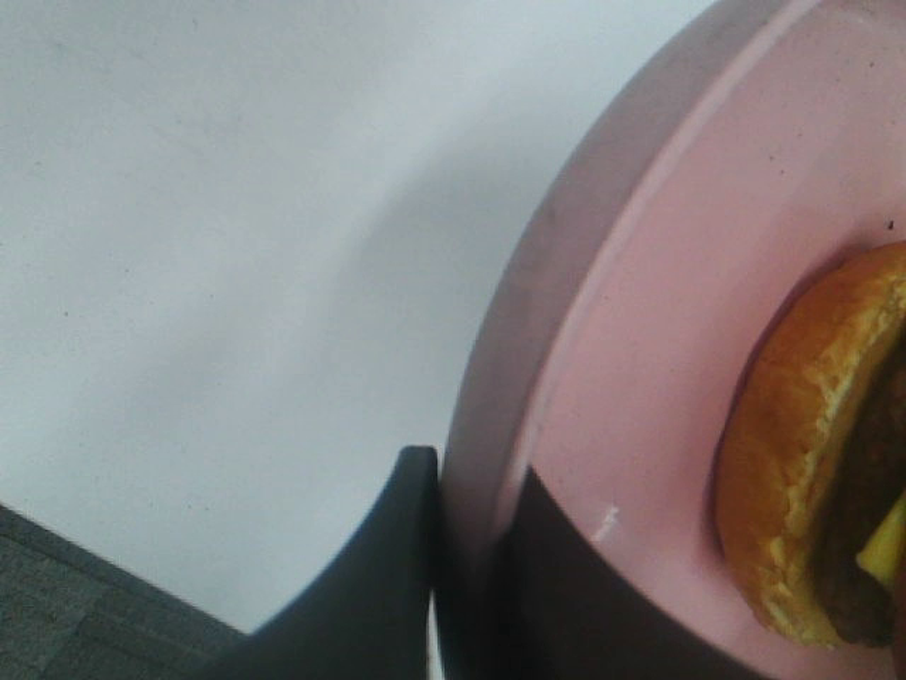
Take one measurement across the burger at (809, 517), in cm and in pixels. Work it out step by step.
Real span ≈ 7.1 cm
Endpoints: (809, 284), (809, 643)
Span in the image = 643 − 284 = 359 px
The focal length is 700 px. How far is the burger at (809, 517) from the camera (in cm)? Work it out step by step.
Depth = focal length × real span / span in the image = 700 × 7.1 / 359 = 13.8 cm
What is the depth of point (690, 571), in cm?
15.0
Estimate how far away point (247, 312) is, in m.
0.258
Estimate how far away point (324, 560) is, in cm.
29.1
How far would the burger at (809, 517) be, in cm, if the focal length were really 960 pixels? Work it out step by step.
Depth = focal length × real span / span in the image = 960 × 7.1 / 359 = 19.0 cm
